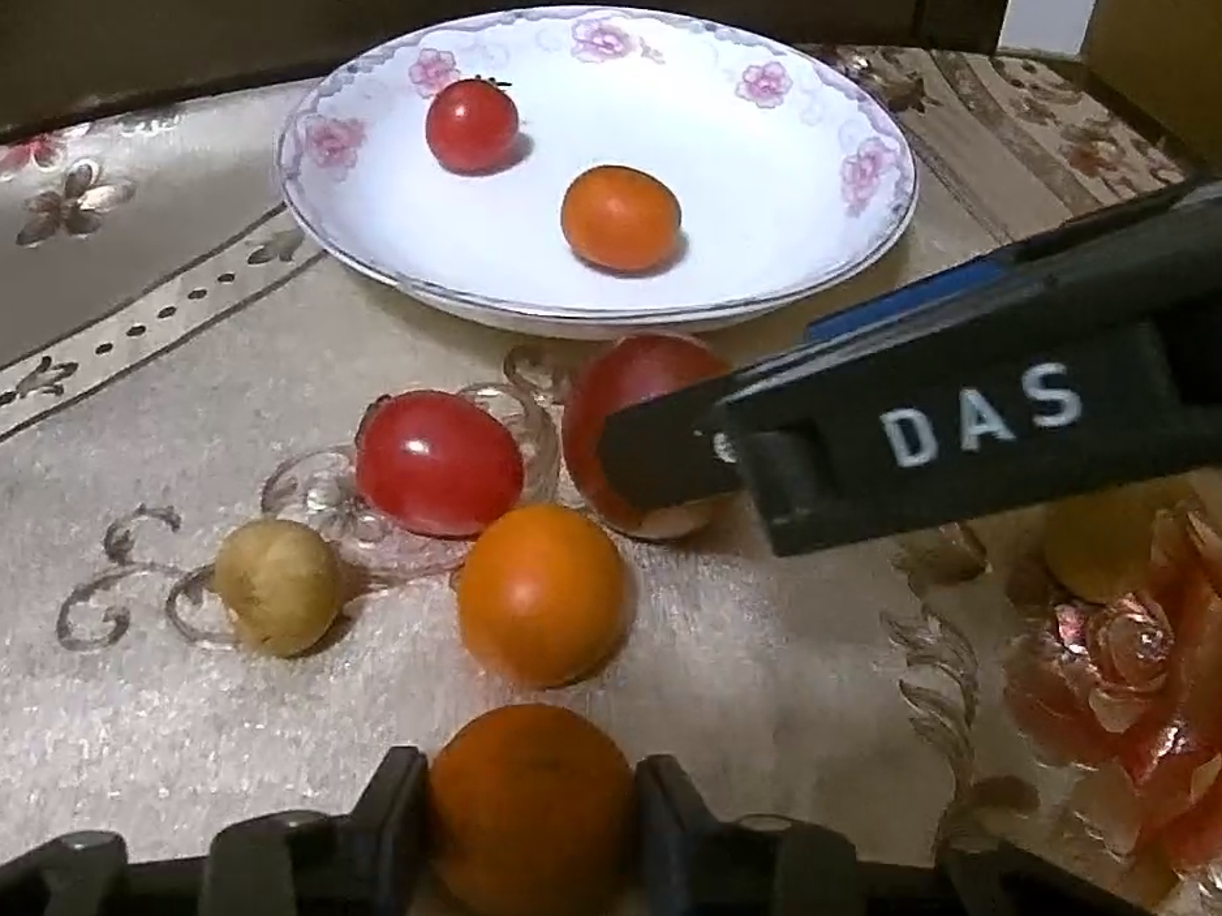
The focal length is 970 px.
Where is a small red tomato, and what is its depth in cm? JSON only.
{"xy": [469, 124], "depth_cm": 27.3}
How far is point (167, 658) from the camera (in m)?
0.188
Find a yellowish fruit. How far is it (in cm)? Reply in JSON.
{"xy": [1094, 542], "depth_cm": 19.4}
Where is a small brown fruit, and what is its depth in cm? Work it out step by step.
Location: (275, 583)
Endpoints: (241, 525), (321, 641)
Size in pixels = sqrt((321 - 241)^2 + (641 - 525)^2) = 141 px
True size ≈ 2.7 cm
Depth = focal length * true size / size in pixels = 970 * 2.7 / 141 = 18.6 cm
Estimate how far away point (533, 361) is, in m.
0.245
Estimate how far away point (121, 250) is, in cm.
27.8
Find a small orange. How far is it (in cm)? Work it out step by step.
Location: (622, 216)
Endpoints: (560, 222), (680, 222)
Size in pixels = 680 - 560 = 120 px
True size ≈ 3.2 cm
Depth = focal length * true size / size in pixels = 970 * 3.2 / 120 = 25.9 cm
